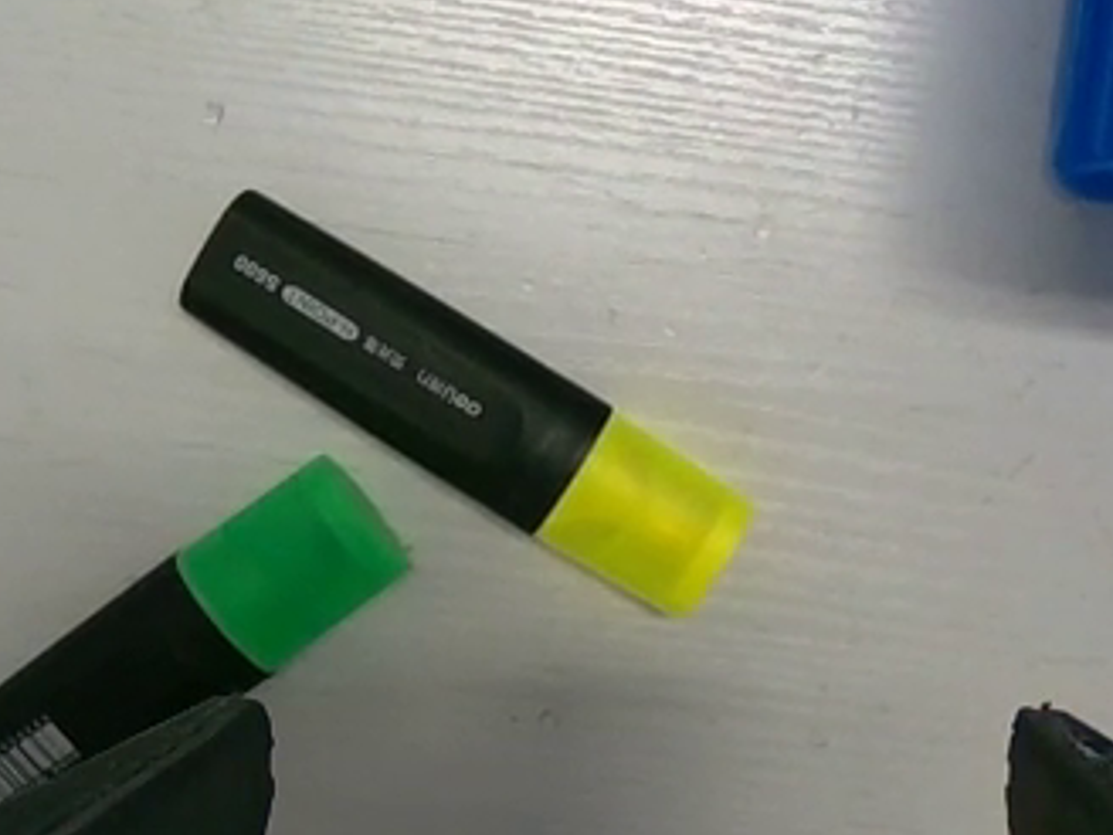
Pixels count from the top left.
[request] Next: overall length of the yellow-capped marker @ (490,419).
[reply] 10.3 cm
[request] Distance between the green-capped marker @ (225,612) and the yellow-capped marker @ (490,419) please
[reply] 5.7 cm
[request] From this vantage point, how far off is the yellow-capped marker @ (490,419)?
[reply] 23.0 cm
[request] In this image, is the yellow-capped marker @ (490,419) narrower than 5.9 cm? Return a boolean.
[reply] True
